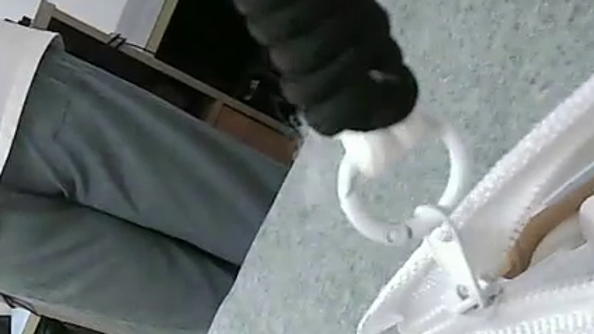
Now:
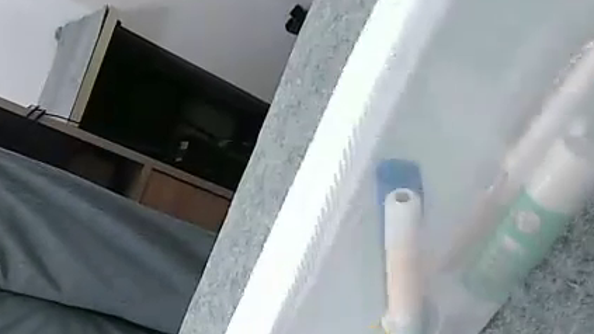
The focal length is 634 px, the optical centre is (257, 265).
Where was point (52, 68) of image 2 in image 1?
out of view
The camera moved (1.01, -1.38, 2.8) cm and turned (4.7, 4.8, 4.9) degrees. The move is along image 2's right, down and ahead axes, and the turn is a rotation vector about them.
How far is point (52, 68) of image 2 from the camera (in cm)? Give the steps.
Same point in image 1: out of view, so can't triangulate
Estimated depth ≈ 186.4 cm
